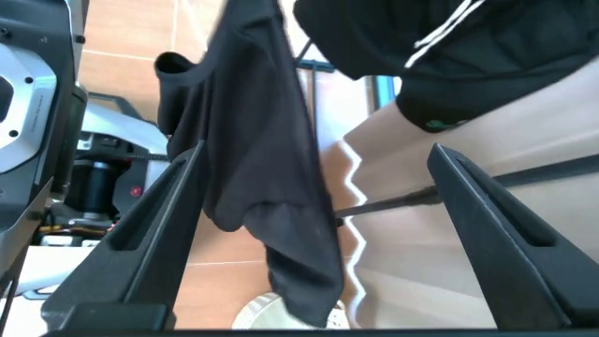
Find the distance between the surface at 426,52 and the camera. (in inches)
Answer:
Approximately 23 in.
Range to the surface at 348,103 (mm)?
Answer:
1420 mm, roughly.
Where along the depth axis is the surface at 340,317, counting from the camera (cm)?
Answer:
Around 115 cm.
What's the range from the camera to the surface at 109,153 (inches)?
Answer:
The depth is 34 in.
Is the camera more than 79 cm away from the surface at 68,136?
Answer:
no
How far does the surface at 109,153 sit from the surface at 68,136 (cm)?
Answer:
I get 53 cm.
